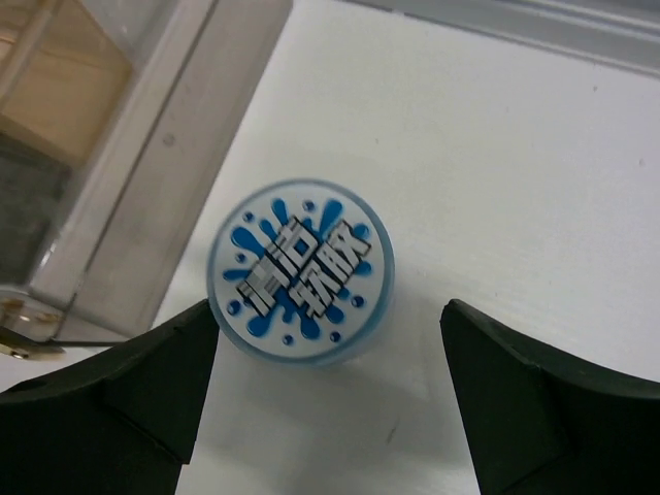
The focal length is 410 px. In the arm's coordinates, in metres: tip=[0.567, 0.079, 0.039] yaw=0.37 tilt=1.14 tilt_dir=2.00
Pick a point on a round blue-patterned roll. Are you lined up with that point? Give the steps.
Round blue-patterned roll: at (301, 272)
Going straight down, the gripper lands at: (329, 311)
Error right in the image ~ -0.006 m
Error up in the image ~ 0.010 m
Image right, in the arm's axes = (cos(yaw), sin(yaw)) = (cos(0.37), sin(0.37)) = (0.932, 0.362)
Image up, in the arm's axes = (-sin(yaw), cos(yaw)) = (-0.362, 0.932)
Move = error right * image right + error up * image up = -0.006 * (0.932, 0.362) + 0.010 * (-0.362, 0.932) = (-0.009, 0.007) m
New position = tip + move = (0.567, 0.079) + (-0.009, 0.007) = (0.558, 0.086) m
Distance to move = sqrt((-0.009)**2 + 0.007**2) = 0.011 m
Lined up (within 0.02 m)? 0.011 < 0.02, so yes
